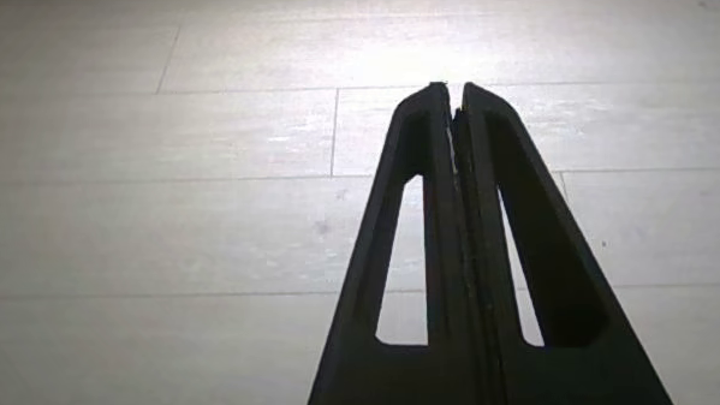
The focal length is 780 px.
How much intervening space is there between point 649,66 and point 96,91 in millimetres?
872

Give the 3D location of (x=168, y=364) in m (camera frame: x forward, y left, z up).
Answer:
(0.886, 0.208, -0.177)

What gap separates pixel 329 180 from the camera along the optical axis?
106.3 cm

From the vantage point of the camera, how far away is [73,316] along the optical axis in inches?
37.01

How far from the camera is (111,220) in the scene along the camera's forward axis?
3.414 feet

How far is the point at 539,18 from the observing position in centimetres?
131.0

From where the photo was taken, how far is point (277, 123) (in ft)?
3.78

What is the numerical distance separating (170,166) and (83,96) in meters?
0.24

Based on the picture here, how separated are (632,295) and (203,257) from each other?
519mm

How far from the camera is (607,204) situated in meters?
1.01

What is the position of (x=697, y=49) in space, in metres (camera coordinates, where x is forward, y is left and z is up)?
(1.229, -0.550, 0.249)

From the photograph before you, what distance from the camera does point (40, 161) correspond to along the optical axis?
112.8cm

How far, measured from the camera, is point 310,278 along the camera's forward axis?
3.123 feet

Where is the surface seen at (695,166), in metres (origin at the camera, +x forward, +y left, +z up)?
(1.049, -0.461, 0.051)

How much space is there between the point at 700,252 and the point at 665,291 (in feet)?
0.26

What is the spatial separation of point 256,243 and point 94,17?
0.64 m

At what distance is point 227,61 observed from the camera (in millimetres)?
1265

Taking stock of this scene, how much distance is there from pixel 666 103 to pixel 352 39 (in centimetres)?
50.8
